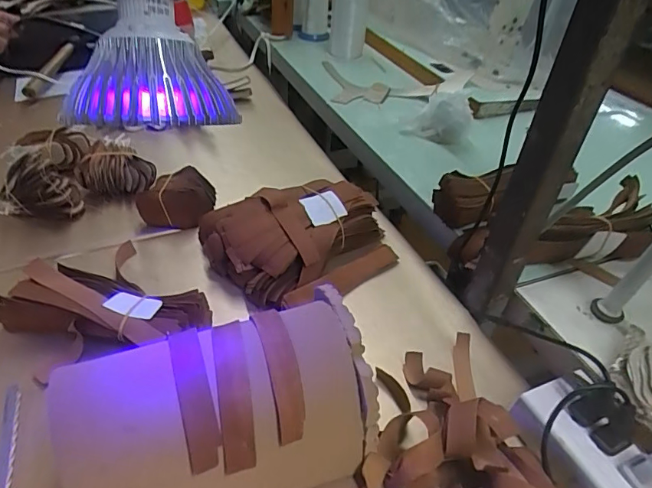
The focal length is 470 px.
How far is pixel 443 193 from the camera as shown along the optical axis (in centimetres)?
54.4

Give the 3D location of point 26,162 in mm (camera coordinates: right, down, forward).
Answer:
(-344, -94, 528)

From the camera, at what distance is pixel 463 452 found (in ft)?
1.142

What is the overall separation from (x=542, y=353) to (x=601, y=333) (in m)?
0.053

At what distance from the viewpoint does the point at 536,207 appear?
0.398 m

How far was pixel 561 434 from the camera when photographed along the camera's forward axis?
36.3cm

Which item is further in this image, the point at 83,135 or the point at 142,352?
the point at 83,135

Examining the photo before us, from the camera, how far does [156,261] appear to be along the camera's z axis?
0.519m

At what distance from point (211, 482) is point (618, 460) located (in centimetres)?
28.7

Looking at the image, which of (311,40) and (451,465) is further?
(311,40)

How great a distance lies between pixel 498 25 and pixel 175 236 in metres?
0.602

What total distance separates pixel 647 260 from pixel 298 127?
1.592 feet

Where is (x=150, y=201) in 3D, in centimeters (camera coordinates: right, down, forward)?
(-20.6, -5.0, 54.6)

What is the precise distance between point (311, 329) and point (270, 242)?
0.526 feet

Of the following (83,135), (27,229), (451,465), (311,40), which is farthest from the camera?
(311,40)

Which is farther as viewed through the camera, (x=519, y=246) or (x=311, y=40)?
(x=311, y=40)

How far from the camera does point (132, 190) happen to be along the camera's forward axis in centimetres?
59.6

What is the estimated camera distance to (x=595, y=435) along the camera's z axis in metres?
0.360

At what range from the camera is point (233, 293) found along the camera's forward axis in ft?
1.622

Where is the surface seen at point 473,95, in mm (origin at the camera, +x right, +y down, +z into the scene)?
(208, -211, 685)

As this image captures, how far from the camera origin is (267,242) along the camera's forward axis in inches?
18.74

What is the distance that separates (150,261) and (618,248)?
1.619 feet

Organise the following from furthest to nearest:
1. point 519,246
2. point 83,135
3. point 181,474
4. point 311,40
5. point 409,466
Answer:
point 311,40, point 83,135, point 519,246, point 409,466, point 181,474
